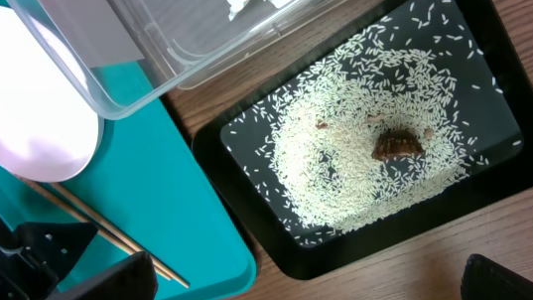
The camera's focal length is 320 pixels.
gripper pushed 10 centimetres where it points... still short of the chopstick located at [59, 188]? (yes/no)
yes
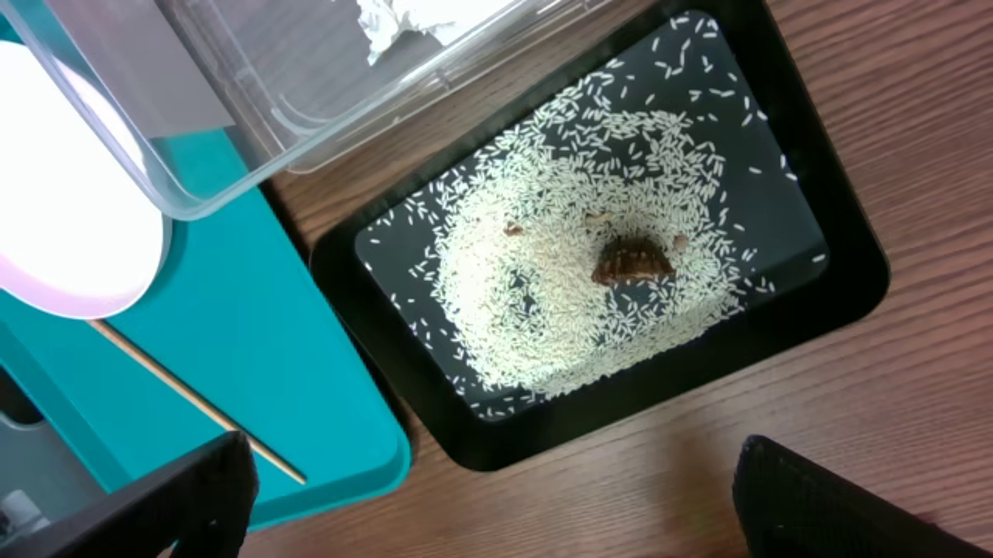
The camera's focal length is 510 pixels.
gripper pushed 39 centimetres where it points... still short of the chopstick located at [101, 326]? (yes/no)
no
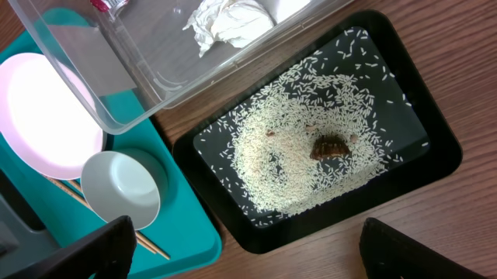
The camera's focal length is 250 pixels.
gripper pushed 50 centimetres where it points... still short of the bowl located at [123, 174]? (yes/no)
no
